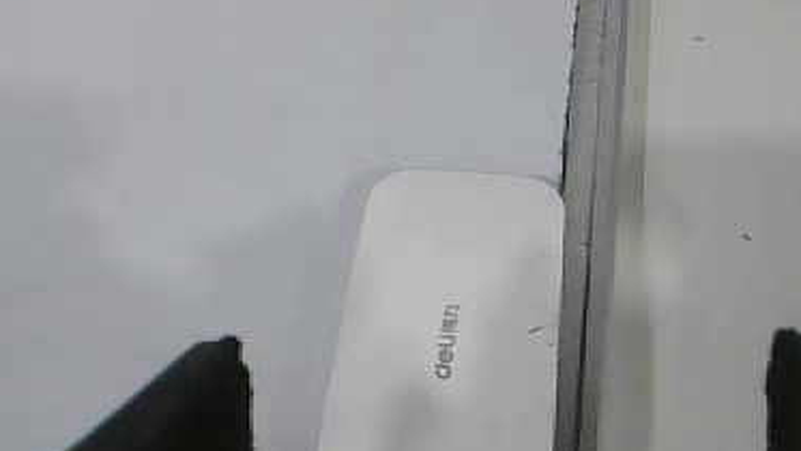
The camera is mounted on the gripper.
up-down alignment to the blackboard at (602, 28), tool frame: Down: 0.04 m.
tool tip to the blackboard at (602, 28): 0.30 m.
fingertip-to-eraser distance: 0.16 m.
